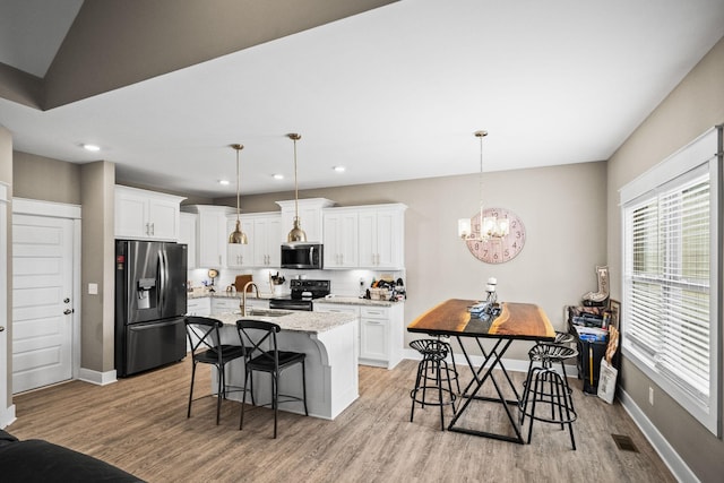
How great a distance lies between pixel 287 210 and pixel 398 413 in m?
3.62

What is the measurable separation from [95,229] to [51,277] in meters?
0.72

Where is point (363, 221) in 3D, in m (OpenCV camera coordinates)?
(0.03, -0.30, 5.69)

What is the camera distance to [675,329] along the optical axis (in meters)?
2.71

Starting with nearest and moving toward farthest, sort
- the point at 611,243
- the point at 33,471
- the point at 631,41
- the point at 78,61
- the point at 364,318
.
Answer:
the point at 33,471 → the point at 631,41 → the point at 78,61 → the point at 611,243 → the point at 364,318

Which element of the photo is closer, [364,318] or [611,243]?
[611,243]

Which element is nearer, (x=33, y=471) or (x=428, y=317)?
(x=33, y=471)

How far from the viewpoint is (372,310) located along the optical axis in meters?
5.26

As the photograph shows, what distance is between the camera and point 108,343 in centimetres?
461

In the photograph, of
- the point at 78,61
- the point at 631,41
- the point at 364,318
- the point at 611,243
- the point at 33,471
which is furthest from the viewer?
the point at 364,318

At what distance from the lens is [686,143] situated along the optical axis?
252cm

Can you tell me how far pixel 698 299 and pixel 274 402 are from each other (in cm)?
319

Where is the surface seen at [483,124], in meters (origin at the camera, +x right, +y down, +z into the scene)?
(1.06, -1.01, 3.34)

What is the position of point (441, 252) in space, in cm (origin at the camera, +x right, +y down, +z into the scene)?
(114, 16, 548)

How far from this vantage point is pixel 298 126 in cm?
335

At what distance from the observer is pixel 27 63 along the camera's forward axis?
2.99 metres

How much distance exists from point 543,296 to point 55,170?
6.13 metres

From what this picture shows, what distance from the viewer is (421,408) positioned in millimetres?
3760

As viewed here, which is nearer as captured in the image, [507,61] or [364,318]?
[507,61]

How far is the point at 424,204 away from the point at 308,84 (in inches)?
132

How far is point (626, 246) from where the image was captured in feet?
12.6

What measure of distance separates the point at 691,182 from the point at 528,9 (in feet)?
5.47

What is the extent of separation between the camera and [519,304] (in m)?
4.34
